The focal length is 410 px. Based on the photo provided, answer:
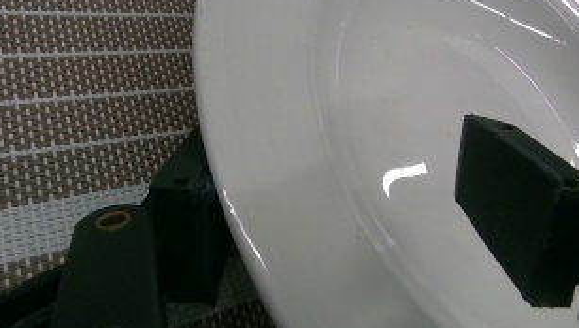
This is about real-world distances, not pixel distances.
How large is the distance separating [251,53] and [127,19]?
0.164ft

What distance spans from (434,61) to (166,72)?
97 millimetres

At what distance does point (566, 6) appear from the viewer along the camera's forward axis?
167mm

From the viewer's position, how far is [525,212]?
2.91 inches

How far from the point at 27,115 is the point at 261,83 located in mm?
56

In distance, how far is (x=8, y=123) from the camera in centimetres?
9.6

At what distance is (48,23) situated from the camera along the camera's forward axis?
108mm

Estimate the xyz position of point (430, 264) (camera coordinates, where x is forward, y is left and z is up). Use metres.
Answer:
(0.108, -0.037, -0.027)

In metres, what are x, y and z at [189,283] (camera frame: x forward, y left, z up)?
(0.072, 0.017, -0.020)

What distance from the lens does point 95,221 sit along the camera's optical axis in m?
0.065

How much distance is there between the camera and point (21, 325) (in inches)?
2.51

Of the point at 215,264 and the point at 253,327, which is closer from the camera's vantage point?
the point at 215,264

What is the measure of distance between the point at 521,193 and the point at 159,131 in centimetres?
8.6

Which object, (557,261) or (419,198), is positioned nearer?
(557,261)

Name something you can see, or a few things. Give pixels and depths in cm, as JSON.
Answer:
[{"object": "plate", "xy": [438, 102], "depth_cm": 14.3}, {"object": "mat", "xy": [33, 55], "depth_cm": 10.3}]

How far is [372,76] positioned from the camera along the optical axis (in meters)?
0.127

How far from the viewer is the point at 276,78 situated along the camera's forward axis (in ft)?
0.282

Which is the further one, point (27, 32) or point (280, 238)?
point (27, 32)
